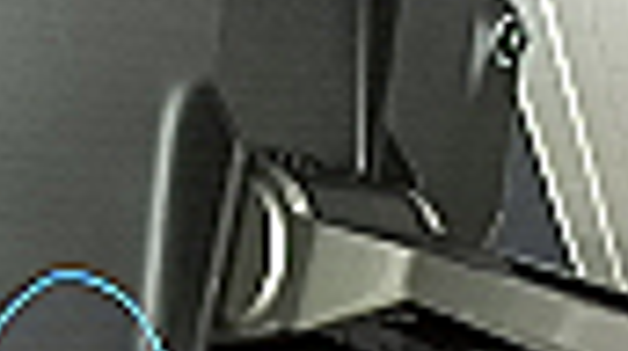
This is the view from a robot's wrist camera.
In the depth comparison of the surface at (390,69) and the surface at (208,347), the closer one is the surface at (208,347).
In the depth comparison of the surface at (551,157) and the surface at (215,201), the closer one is the surface at (215,201).
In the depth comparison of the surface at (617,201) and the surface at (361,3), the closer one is the surface at (361,3).
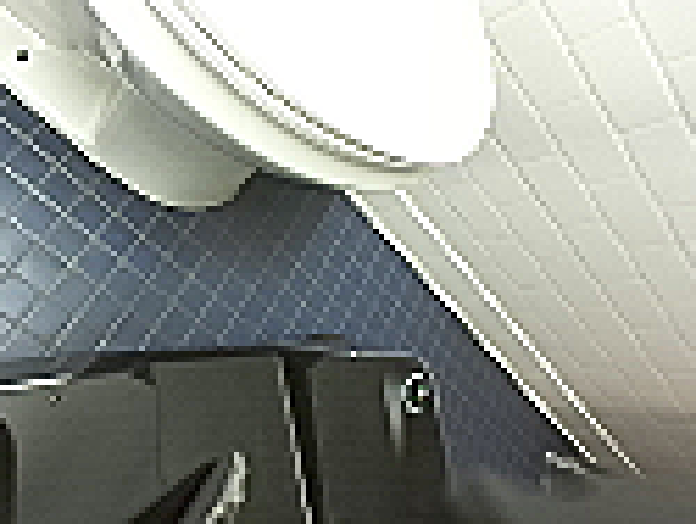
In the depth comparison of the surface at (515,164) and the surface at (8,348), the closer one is the surface at (8,348).
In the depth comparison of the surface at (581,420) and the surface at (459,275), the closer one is the surface at (459,275).
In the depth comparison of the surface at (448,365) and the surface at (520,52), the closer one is the surface at (520,52).
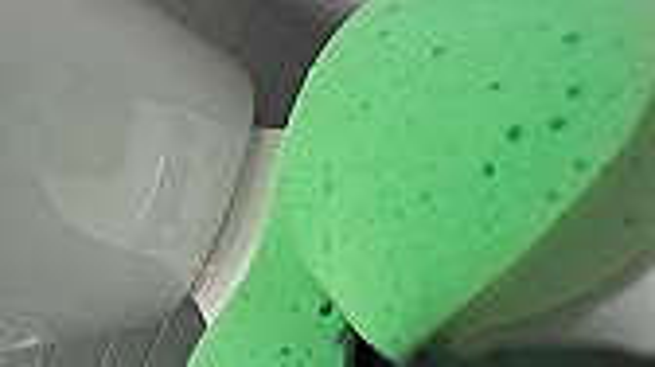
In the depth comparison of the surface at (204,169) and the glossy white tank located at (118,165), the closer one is the glossy white tank located at (118,165).
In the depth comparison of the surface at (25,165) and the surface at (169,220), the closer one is the surface at (25,165).
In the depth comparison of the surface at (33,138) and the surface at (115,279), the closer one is the surface at (33,138).
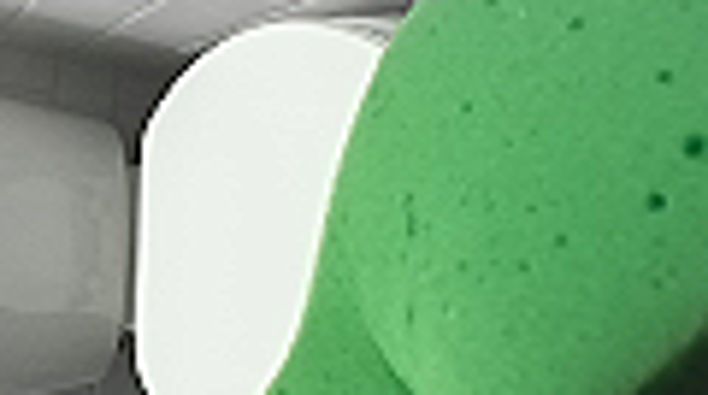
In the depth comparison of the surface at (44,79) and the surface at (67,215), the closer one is the surface at (67,215).
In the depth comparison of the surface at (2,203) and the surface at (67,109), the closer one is the surface at (2,203).
